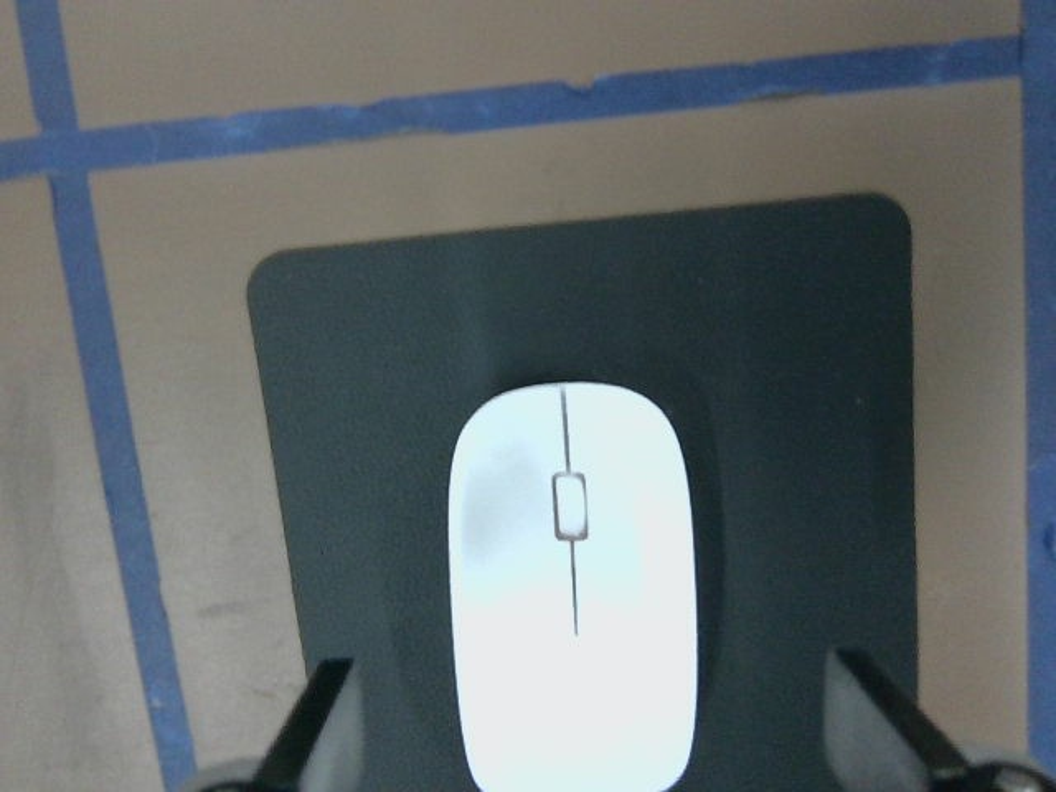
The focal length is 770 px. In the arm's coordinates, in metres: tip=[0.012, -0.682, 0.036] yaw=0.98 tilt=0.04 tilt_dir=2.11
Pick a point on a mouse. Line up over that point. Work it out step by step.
Mouse: pixel (571, 578)
Spot straight below the gripper: (577, 623)
Offset right in the image ≈ -0.001 m
Offset up in the image ≈ 0.011 m
Image right, in the arm's axes = (cos(yaw), sin(yaw)) = (cos(0.98), sin(0.98)) = (0.557, 0.830)
Image up, in the arm's axes = (-sin(yaw), cos(yaw)) = (-0.830, 0.557)
Move = offset right * image right + offset up * image up = -0.001 * (0.557, 0.830) + 0.011 * (-0.830, 0.557) = (-0.010, 0.005) m
New position = tip + move = (0.012, -0.682) + (-0.010, 0.005) = (0.002, -0.677) m
Length of the move = sqrt((-0.010)^2 + 0.005^2) = 0.011 m
Lined up to begin with (within 0.02 m)? 0.011 < 0.02, so yes
